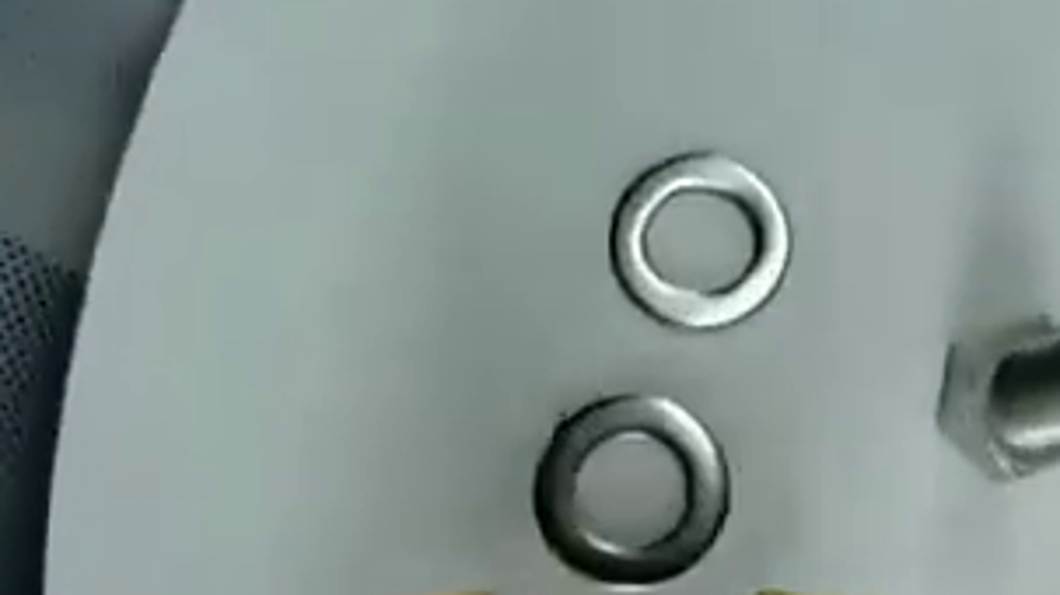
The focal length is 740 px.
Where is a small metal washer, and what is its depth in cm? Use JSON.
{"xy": [697, 173], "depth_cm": 15.0}
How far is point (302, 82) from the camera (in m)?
0.16
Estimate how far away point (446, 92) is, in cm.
16.0
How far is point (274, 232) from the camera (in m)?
0.15
